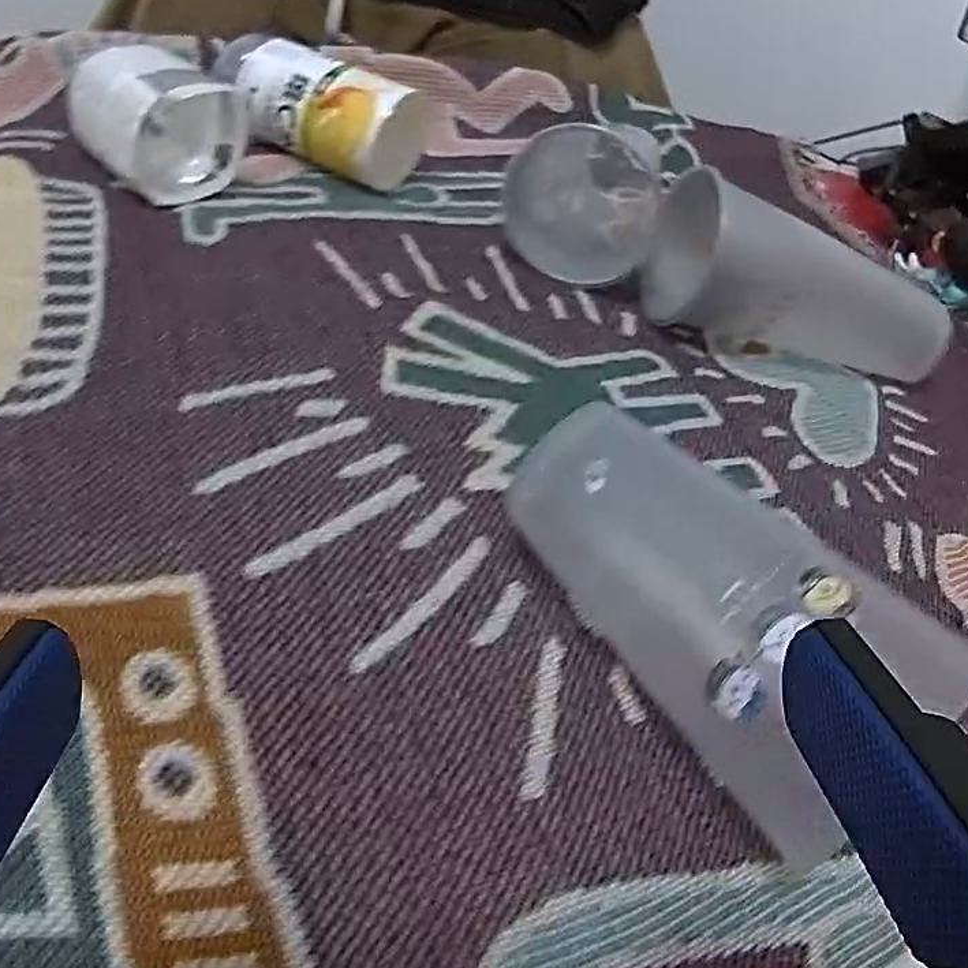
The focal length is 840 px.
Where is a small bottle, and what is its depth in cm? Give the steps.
Pixel: (339, 116)
Edge pixels: (298, 155), (339, 62)
Span in the image = √((339 − 298)² + (155 − 62)²) = 102 px
True span ≈ 5.9 cm
Depth = focal length × true span / span in the image = 840 × 5.9 / 102 = 48.6 cm
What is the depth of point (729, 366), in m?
0.429
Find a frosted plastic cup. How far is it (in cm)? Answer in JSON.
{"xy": [742, 271], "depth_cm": 39.5}
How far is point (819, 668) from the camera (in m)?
0.098
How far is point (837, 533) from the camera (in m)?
0.339
